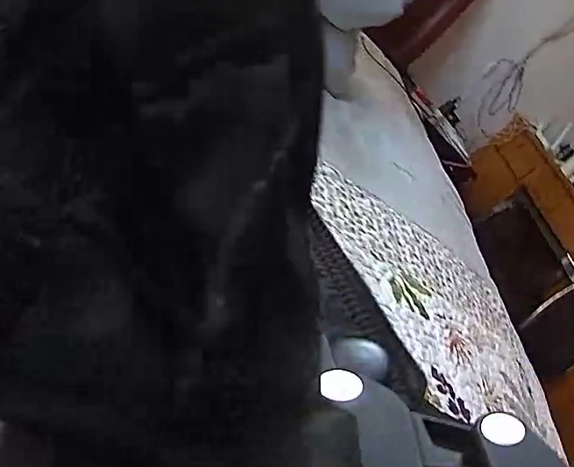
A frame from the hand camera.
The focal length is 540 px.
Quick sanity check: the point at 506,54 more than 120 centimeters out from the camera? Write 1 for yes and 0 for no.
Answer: 1
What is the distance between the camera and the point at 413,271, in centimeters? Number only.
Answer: 77.8
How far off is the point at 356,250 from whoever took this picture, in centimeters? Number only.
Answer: 68.7
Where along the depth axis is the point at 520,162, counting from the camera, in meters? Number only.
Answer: 2.283
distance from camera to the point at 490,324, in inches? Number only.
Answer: 35.6
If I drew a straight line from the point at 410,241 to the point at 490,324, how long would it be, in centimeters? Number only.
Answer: 23.7
